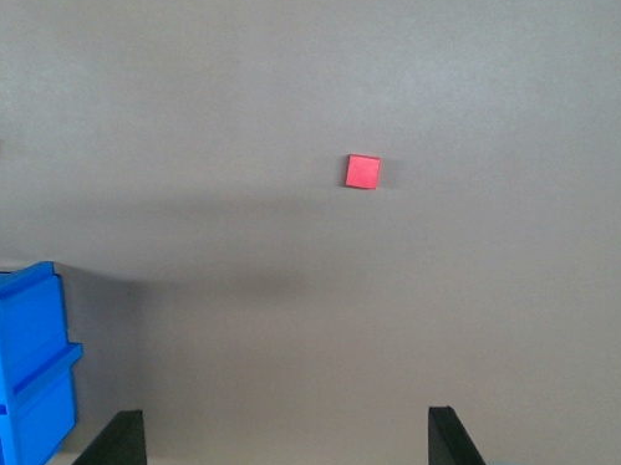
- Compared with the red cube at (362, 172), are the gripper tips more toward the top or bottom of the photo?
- bottom
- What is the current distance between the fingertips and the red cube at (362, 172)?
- 41.7 centimeters
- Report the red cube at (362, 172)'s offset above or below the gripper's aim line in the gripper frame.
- 9.4 centimeters up
